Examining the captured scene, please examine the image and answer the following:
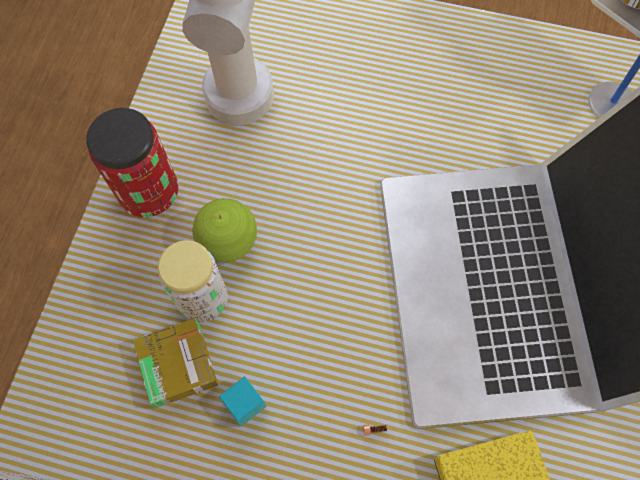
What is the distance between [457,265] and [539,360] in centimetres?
14.9

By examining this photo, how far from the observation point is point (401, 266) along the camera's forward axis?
0.891 m

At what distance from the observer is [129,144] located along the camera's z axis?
0.809 meters

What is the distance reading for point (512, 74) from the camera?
3.313ft

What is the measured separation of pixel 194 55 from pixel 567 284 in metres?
0.601

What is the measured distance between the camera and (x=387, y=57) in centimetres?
102.4

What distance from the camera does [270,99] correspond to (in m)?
0.977

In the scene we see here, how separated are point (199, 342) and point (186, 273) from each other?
10.8cm

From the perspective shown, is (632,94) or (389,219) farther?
(389,219)

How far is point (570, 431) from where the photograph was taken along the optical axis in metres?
0.824

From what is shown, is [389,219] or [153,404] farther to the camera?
[389,219]

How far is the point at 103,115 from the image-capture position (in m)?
0.824

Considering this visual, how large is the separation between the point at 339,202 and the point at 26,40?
4.879ft

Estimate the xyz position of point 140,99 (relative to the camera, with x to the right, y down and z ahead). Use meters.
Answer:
(-0.252, -0.197, 1.003)

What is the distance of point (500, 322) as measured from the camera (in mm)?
861

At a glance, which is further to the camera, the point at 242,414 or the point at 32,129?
the point at 32,129

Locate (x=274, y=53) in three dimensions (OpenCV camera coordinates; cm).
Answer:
(-6.5, -26.8, 102.9)
